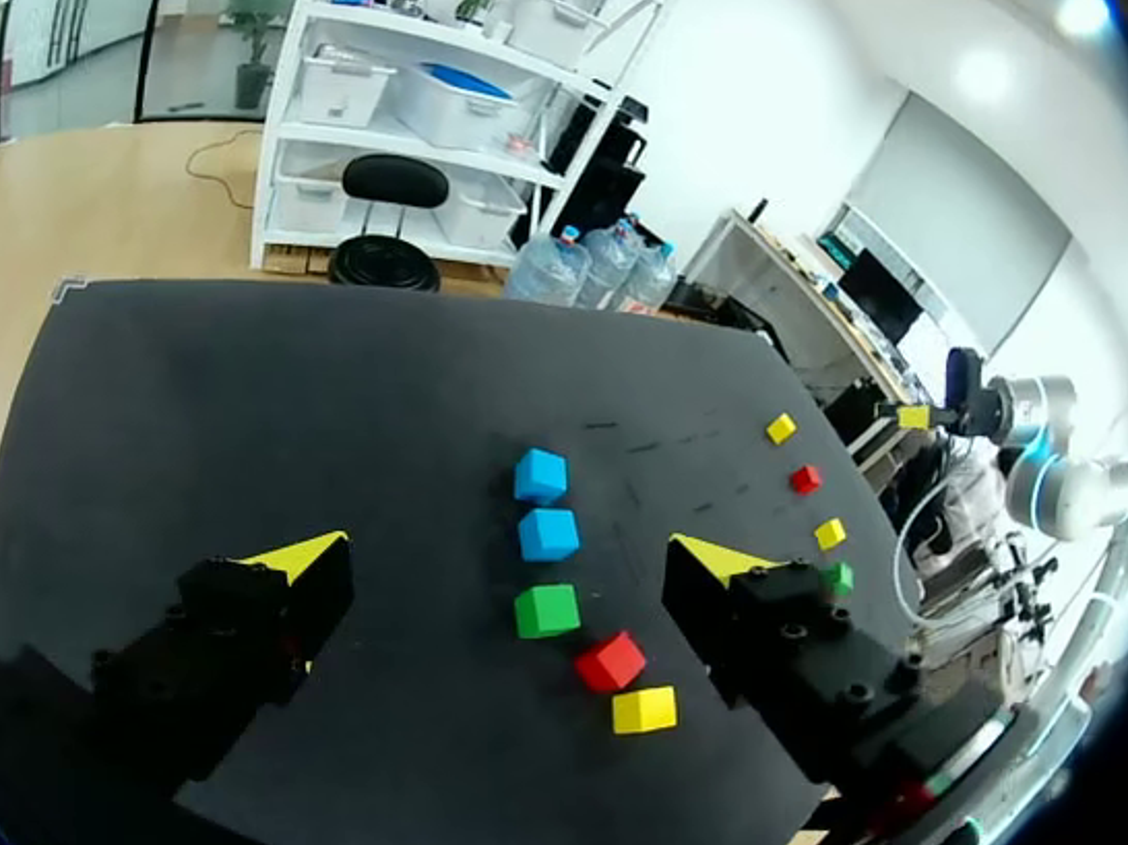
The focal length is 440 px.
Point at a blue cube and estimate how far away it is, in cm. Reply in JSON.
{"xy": [550, 536], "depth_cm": 28.2}
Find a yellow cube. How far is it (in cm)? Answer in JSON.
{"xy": [641, 711], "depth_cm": 20.9}
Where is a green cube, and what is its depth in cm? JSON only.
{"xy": [550, 608], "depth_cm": 24.3}
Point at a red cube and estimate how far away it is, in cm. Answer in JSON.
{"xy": [608, 666], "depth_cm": 22.7}
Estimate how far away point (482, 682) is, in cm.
22.0
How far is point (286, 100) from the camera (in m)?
0.985
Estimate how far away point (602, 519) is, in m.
0.345
